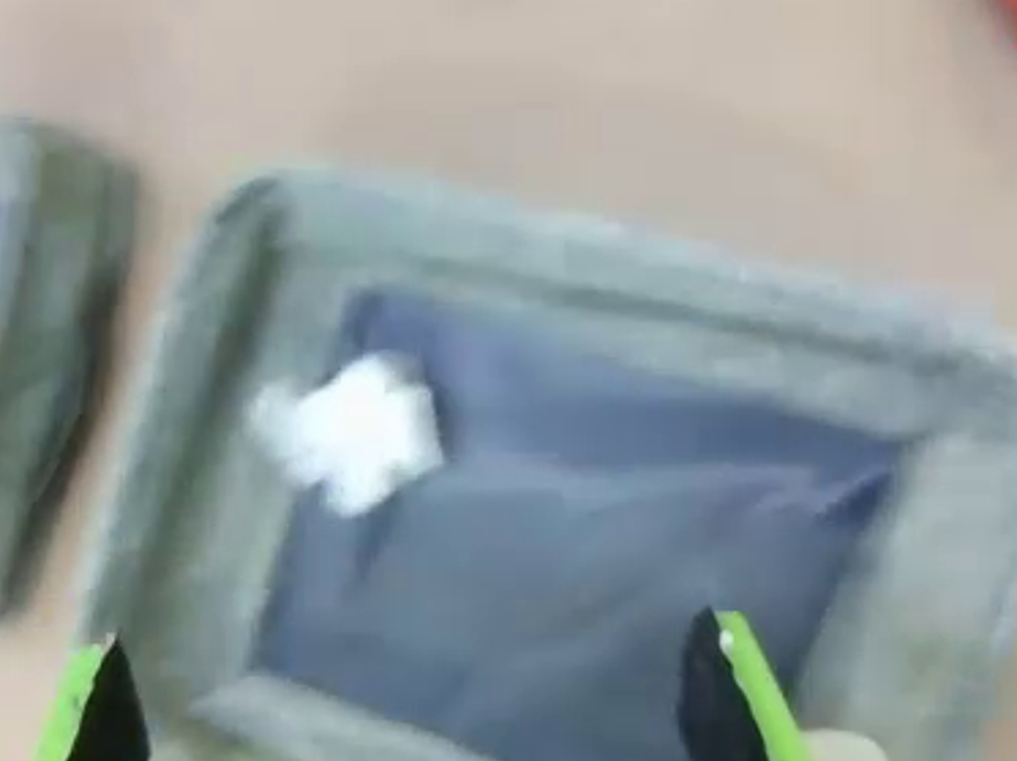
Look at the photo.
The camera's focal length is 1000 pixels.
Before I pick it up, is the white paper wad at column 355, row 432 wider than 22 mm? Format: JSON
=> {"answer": true}
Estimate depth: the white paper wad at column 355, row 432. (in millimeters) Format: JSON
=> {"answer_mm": 343}
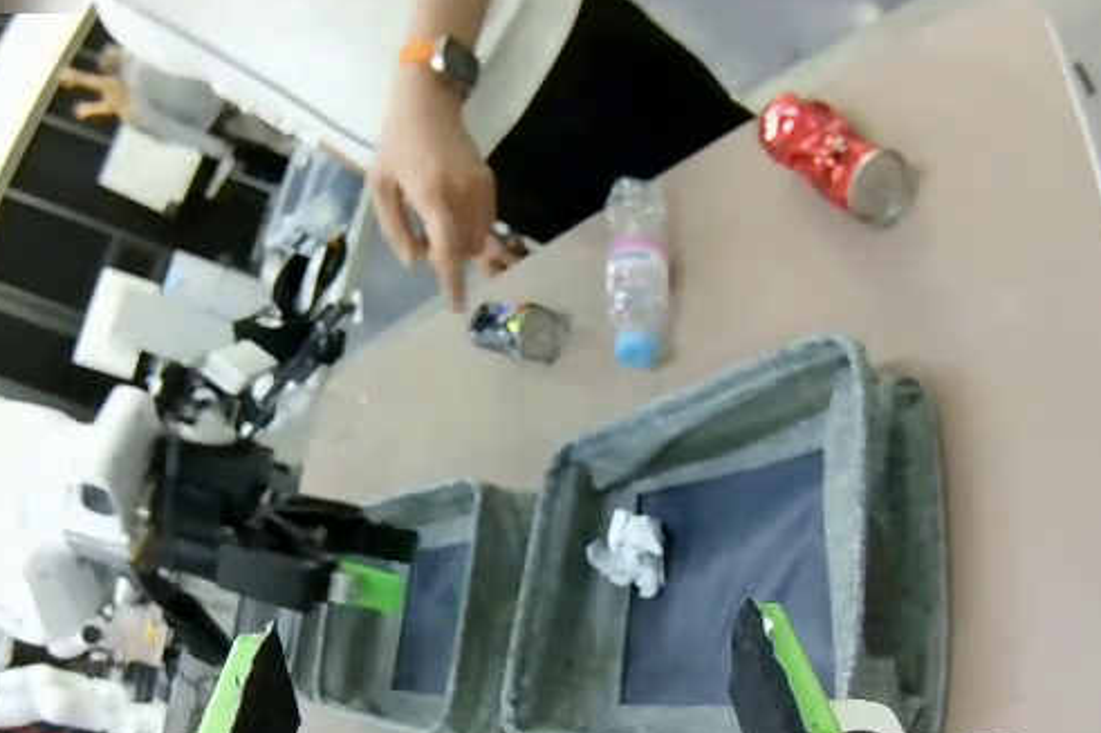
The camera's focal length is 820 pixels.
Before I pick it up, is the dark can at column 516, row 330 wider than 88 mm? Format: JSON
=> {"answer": false}
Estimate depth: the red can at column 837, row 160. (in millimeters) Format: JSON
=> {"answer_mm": 475}
